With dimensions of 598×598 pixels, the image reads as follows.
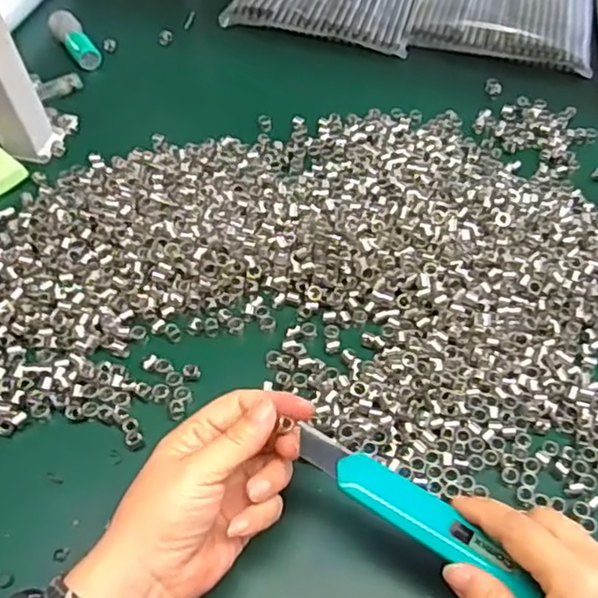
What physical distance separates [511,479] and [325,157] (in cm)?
31.6

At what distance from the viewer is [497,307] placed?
1.453 ft

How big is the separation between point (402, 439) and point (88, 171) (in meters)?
0.337

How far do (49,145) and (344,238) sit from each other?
0.894ft

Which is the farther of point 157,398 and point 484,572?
point 157,398

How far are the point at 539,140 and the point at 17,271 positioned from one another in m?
0.434

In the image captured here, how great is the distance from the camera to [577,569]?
0.823 feet

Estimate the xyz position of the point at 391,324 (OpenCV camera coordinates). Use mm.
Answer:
(65, 18, 450)

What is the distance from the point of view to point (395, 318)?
1.484 ft

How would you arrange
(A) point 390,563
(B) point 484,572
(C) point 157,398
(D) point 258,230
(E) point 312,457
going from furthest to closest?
(D) point 258,230 > (C) point 157,398 > (A) point 390,563 > (E) point 312,457 > (B) point 484,572

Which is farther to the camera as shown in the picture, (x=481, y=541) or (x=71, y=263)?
(x=71, y=263)

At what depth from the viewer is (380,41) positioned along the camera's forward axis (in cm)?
67.2

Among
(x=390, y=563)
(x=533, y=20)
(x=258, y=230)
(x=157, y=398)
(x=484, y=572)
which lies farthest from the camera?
(x=533, y=20)

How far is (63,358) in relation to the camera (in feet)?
1.467

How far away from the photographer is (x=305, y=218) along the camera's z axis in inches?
19.68

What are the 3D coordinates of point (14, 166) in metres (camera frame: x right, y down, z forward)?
(-0.221, -0.102, 0.572)

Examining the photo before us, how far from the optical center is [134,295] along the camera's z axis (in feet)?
1.545

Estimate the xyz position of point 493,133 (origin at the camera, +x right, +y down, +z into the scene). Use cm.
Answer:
(17.6, -14.8, 58.5)

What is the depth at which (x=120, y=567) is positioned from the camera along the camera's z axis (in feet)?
0.973

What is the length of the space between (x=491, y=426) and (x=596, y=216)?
0.706ft

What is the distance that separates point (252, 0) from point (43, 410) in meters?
0.473

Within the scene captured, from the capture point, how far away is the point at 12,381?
0.438m

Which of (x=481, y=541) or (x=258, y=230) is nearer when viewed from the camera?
(x=481, y=541)
